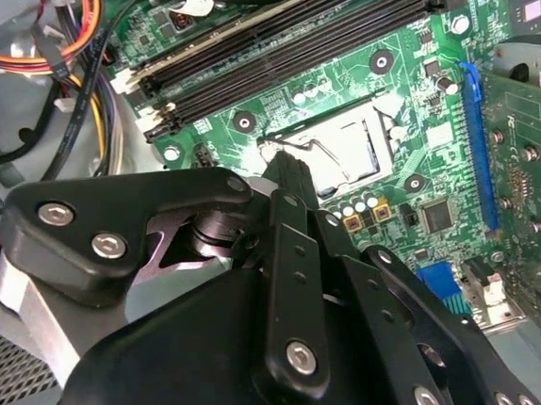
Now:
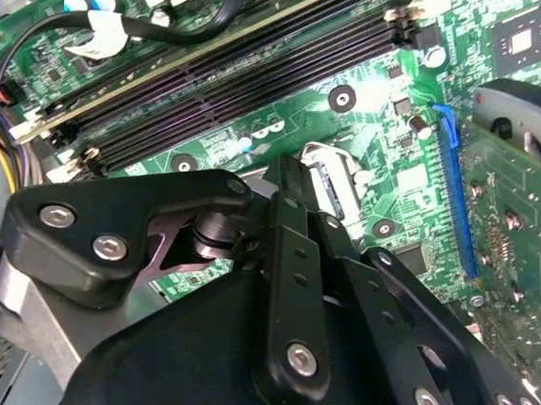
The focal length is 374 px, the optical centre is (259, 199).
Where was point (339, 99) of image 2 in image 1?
[379, 62]
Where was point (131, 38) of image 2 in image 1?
[216, 4]
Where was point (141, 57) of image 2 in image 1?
[218, 24]
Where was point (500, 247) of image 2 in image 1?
[519, 185]
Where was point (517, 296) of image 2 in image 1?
[536, 227]
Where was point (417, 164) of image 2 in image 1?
[443, 122]
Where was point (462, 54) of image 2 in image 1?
[483, 22]
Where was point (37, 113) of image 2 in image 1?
[131, 70]
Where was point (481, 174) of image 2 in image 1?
[502, 120]
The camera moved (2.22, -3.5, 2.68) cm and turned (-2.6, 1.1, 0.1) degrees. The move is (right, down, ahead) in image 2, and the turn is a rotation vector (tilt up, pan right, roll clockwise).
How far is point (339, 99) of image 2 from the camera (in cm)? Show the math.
Same point in image 1: (379, 62)
Lens distortion: small
Corrected for the turn = (379, 62) rotated by (2.6, -1.1, -0.1) degrees = (373, 43)
Disparity in y = 43 - 99 = -56 px
Pixels from centre = 43 - 199 = -156 px
Depth = (focal length * move down - pixels from centre * move ahead) / disparity = (374 * (-3.5) - (-156) * 2.68) / (-56) = (-1309 - (-418.08)) / (-56) = -890.92 / (-56) = 15.9 cm
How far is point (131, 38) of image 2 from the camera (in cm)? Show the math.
Same point in image 1: (216, 4)
Lens distortion: small
Corrected for the turn = (216, 4) rotated by (2.6, -1.1, -0.1) degrees = (207, -19)
Disparity in x = 207 - 131 = 76 px
Pixels from centre = 207 - 259 = -52 px
Depth = (focal length * move right - pixels from centre * move ahead) / disparity = (374 * 2.22 - (-52) * 2.68) / 76 = (830.28 - (-139.36)) / 76 = 969.64 / 76 = 12.8 cm
